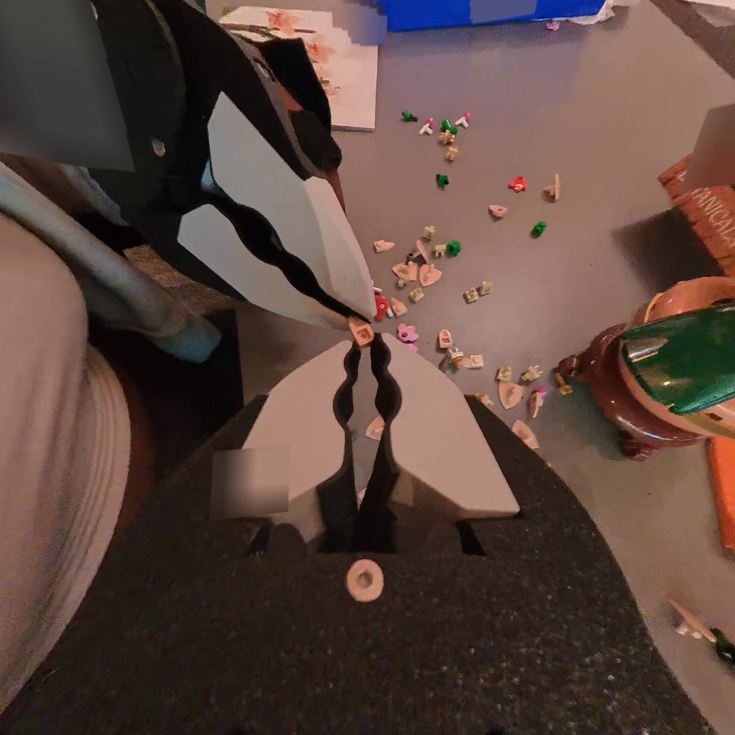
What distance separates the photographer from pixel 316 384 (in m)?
0.098

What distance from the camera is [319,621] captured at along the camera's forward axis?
4.5cm

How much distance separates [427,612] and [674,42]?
0.643 metres

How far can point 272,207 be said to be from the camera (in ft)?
0.380

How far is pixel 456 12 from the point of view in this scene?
0.349 m

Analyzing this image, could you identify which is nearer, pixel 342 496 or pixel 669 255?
pixel 342 496

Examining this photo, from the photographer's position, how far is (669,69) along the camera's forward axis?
34.8 cm

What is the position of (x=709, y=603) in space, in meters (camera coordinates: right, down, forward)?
(0.184, 0.127, 0.166)

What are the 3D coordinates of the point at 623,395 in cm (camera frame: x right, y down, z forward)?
(14.9, 1.6, 17.9)

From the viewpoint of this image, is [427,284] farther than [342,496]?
Yes

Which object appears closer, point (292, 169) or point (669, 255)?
point (292, 169)

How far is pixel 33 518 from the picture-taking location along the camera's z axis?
0.434 feet

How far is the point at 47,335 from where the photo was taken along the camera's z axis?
14.7 cm

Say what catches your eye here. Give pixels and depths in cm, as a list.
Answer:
- tan brick [361, 333]: 13.1 cm
- grey table [557, 119]: 30.9 cm

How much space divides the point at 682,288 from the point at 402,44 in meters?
0.398

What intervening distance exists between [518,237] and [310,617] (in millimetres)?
285

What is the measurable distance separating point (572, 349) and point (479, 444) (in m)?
0.184

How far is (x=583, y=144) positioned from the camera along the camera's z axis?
0.975 ft
